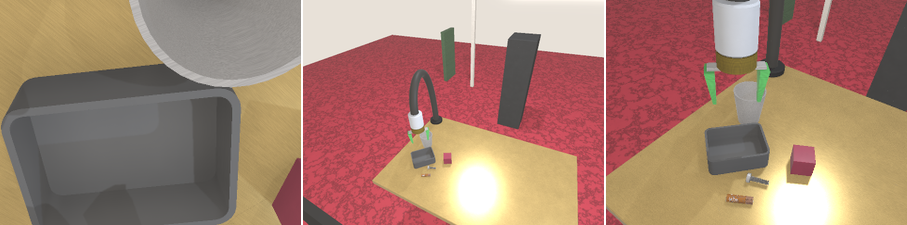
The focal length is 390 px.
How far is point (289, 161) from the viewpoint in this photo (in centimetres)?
28.2

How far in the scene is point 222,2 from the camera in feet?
0.697

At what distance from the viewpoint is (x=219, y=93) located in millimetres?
206

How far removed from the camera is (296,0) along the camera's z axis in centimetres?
16.7

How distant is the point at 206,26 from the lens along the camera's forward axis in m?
0.193
